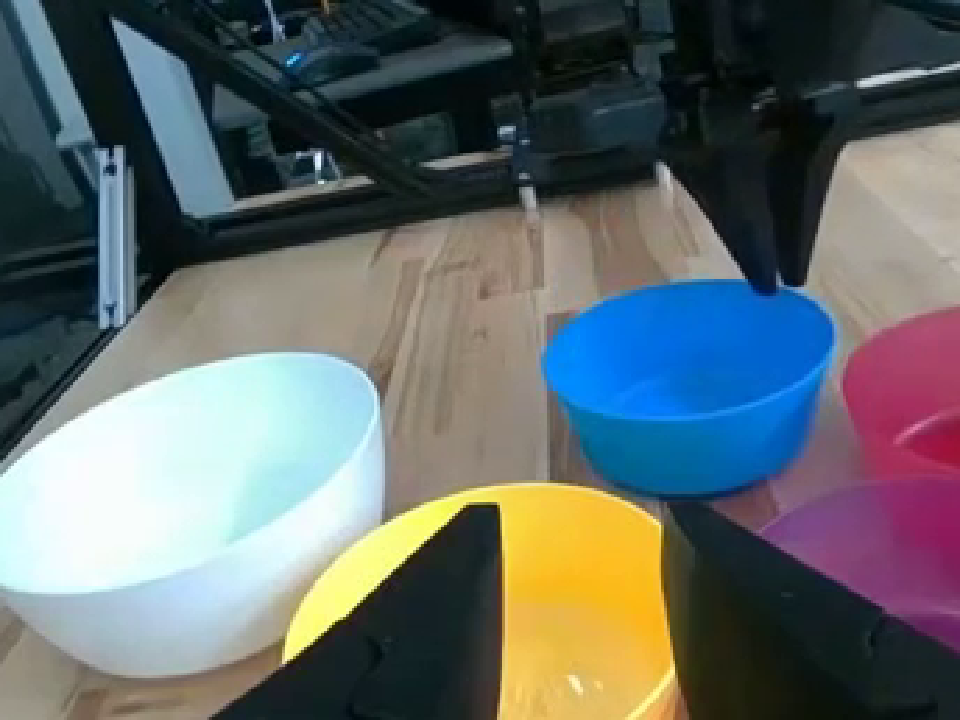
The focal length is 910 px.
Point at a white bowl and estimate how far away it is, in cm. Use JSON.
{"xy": [166, 520], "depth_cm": 39.7}
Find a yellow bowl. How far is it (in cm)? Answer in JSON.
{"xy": [587, 699], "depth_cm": 27.5}
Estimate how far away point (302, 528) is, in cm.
30.9
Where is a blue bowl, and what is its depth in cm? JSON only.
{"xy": [687, 366], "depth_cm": 43.5}
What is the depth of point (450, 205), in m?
0.74
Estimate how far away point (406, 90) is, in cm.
103.6
